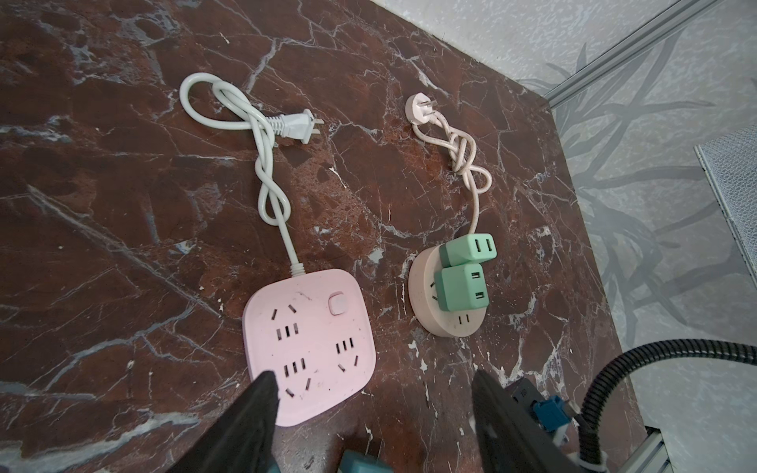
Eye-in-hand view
> Would pushing the round beige socket to the left, as seen from the camera, move it toward the pink square power strip?
Yes.
> After a horizontal flip of the picture, would the pink square power strip sit further to the left or right than the green plug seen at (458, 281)?
Right.
> Coming at the green plug from the side opposite the gripper: is that from the left or right in the image?
Right.
